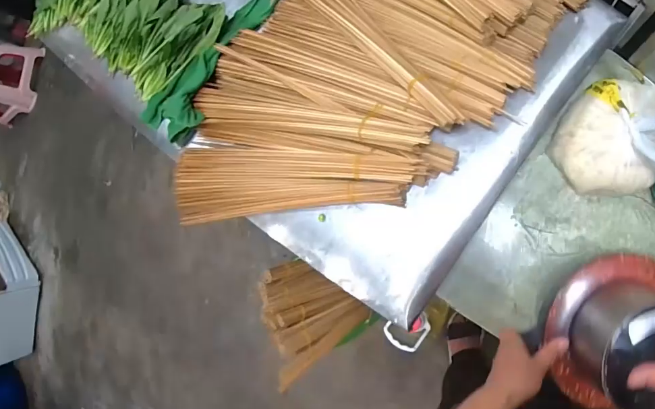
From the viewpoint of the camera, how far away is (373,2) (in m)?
0.576

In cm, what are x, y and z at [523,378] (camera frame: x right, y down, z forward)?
(20.8, 19.1, 38.8)

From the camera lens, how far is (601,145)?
1.710 feet

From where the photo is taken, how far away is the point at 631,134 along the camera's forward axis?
1.613 feet

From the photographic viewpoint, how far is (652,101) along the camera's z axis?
1.705 ft

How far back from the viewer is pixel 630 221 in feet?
1.880

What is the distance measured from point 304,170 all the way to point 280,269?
1.411 ft

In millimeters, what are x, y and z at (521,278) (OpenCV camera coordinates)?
(318, 120, 624)

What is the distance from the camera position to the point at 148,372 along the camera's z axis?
1.587 m

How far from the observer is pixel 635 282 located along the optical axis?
0.427 metres

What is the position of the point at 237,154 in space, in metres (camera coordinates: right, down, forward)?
(-0.147, -0.082, 0.650)

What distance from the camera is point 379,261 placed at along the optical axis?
582 mm

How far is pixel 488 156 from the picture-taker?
1.826 feet
